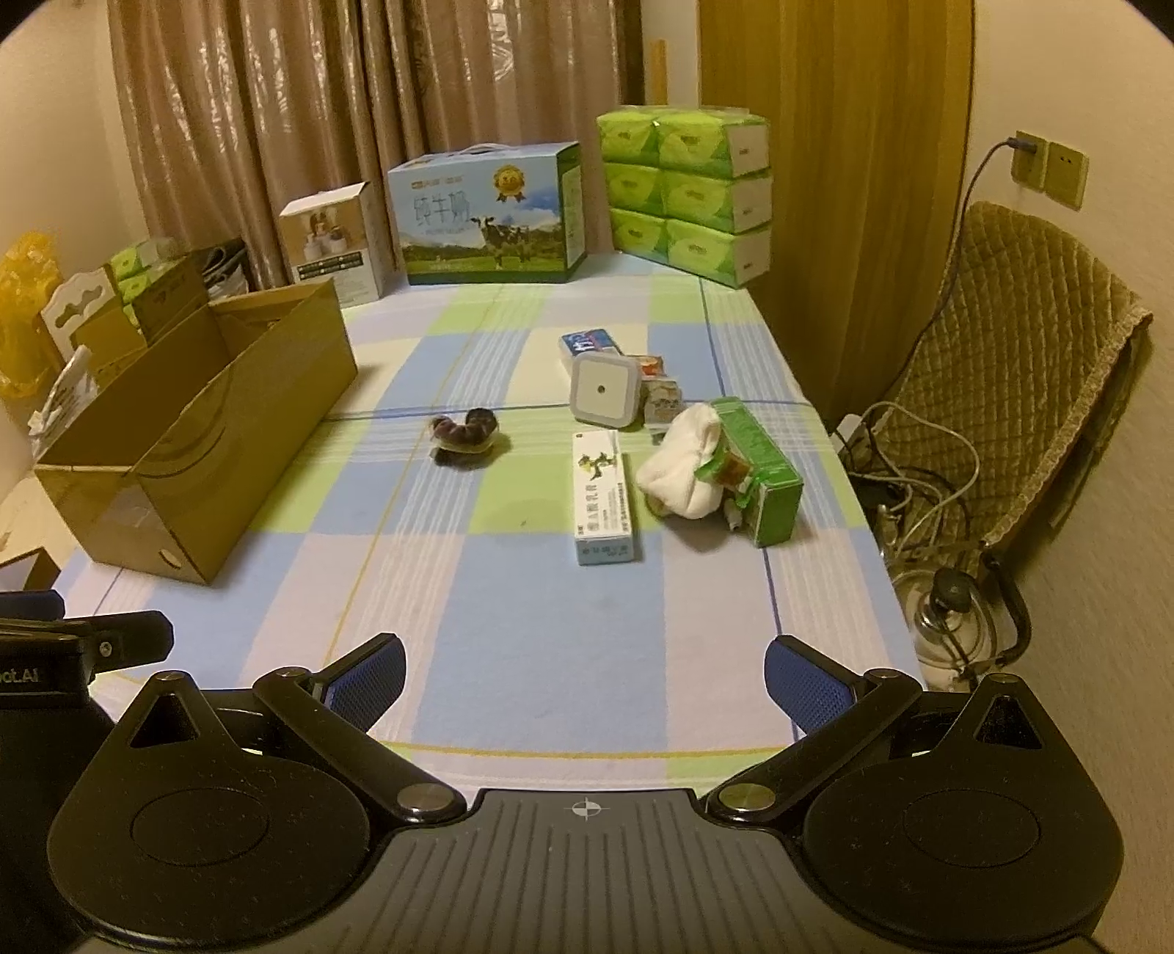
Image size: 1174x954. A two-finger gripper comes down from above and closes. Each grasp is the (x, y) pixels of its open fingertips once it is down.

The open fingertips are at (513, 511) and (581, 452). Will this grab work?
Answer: No

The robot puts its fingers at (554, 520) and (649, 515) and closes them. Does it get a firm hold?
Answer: No

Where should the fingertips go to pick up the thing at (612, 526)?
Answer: [[560, 541], [633, 478]]

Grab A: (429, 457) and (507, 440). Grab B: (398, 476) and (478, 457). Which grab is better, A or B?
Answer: A

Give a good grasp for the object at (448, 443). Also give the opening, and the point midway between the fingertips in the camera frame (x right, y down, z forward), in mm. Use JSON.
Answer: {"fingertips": [[425, 459], [510, 432]], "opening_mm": 82, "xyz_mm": [-104, -57, 488]}

